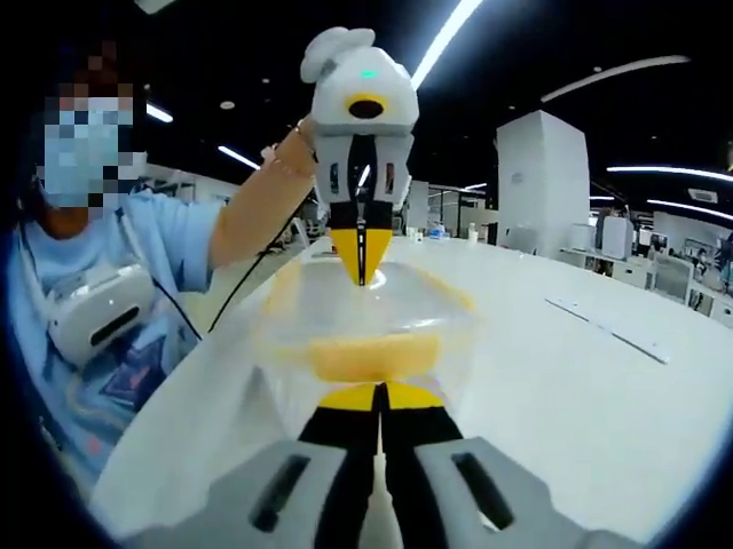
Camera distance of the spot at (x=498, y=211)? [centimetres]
Approx. 339.7 cm.

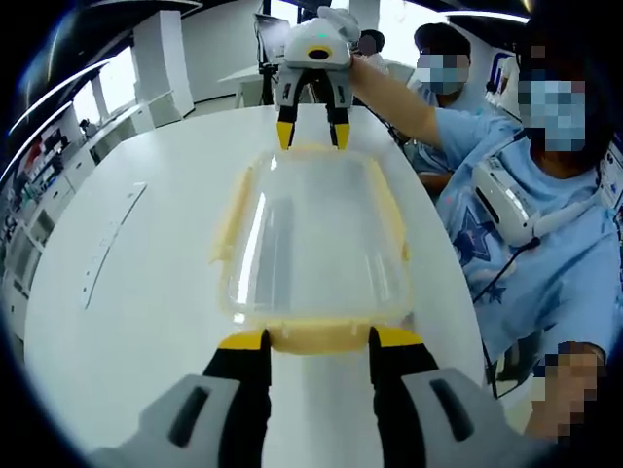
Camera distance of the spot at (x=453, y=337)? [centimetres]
Approx. 16.3 cm.

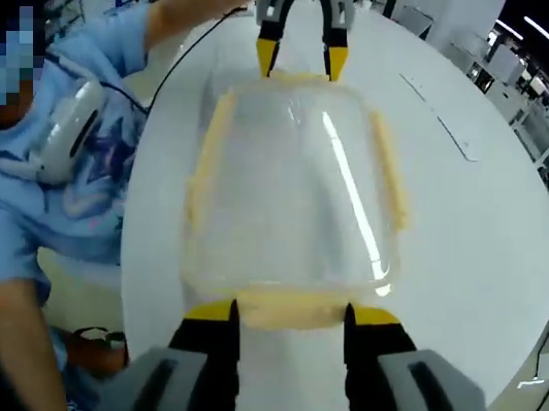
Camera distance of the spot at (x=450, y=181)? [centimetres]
Approx. 26.2 cm.

